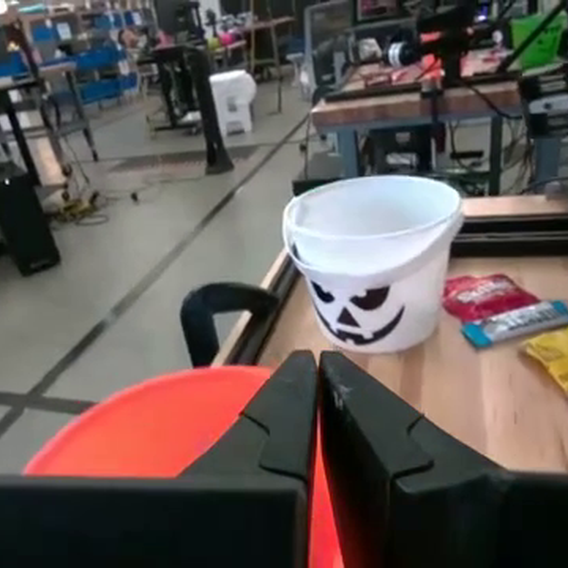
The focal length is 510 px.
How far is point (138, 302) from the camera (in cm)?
249.9
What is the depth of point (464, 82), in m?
1.48
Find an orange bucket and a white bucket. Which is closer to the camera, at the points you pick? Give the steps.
Orange bucket: pixel (145, 431), depth ≈ 25.9 cm
White bucket: pixel (398, 237), depth ≈ 37.4 cm
Compare the depths: 25.9 < 37.4
Closer to the camera: orange bucket
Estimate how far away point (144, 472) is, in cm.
26.1
